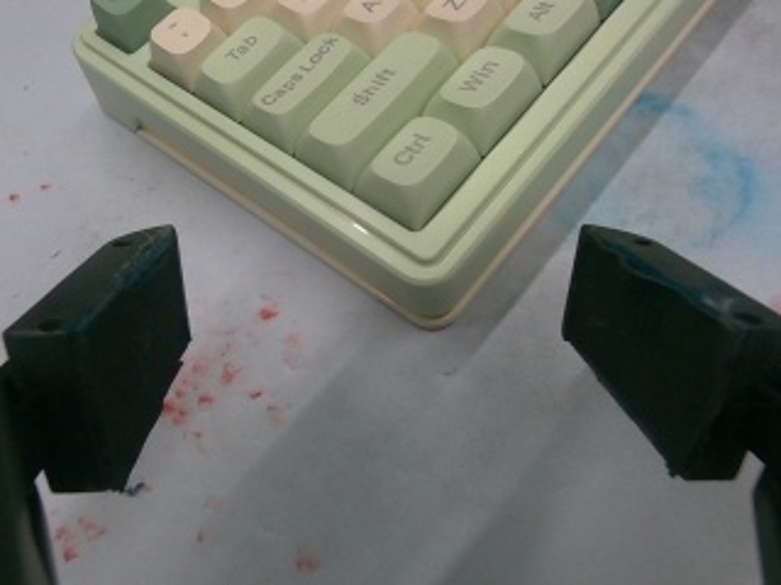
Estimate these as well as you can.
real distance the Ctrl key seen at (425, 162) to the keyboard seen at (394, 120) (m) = 0.016
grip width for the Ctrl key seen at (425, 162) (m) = 0.022
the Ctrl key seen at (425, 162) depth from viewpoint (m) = 0.107
